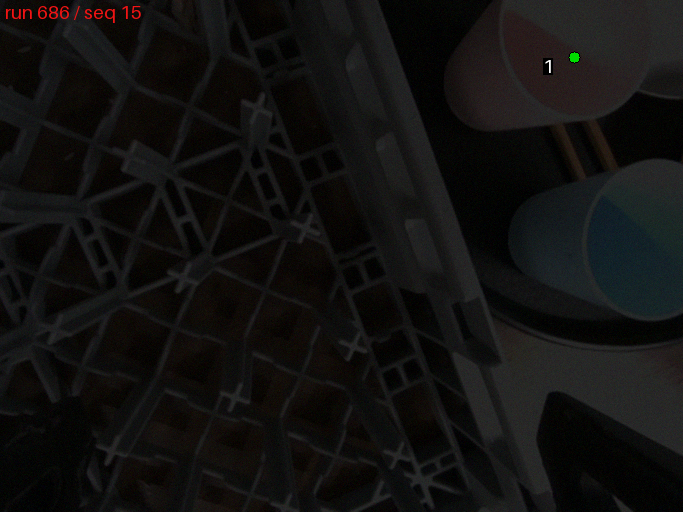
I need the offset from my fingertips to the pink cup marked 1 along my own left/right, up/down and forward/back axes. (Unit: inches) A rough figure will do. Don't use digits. five inches to the right, two inches up and seven inches forward
